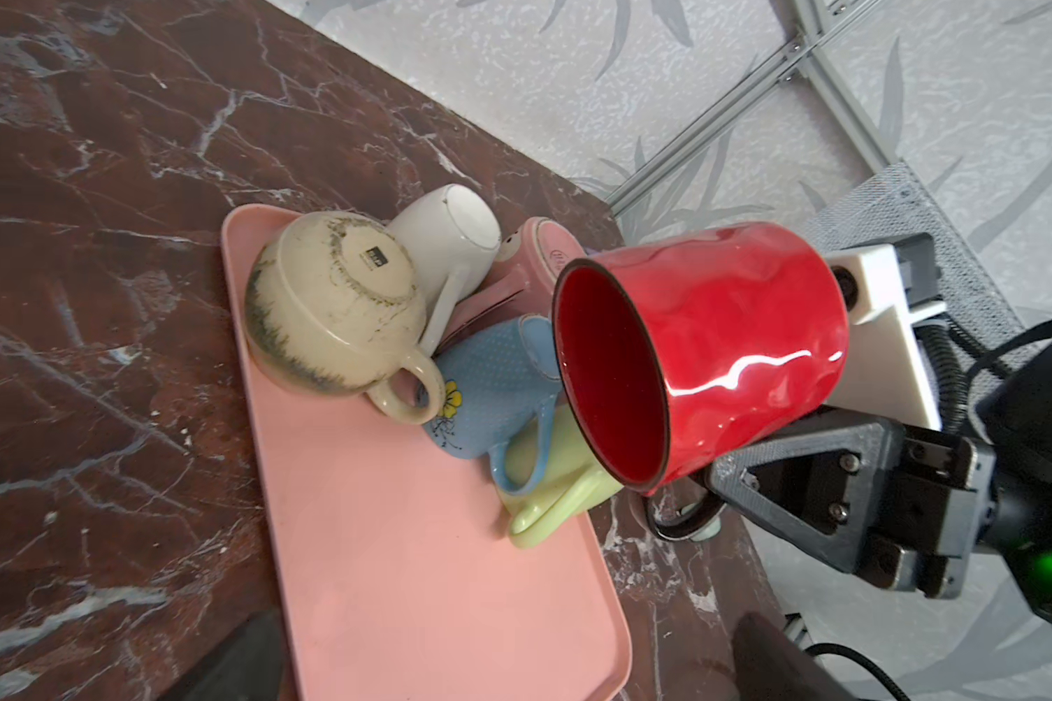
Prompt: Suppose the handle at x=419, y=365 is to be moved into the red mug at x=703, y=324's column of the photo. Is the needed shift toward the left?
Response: No

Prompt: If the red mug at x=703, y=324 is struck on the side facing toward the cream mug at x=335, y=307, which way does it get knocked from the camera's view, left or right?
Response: Right

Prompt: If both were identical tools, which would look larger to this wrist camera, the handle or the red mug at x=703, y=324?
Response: The red mug

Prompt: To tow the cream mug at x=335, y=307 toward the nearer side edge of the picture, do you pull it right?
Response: No

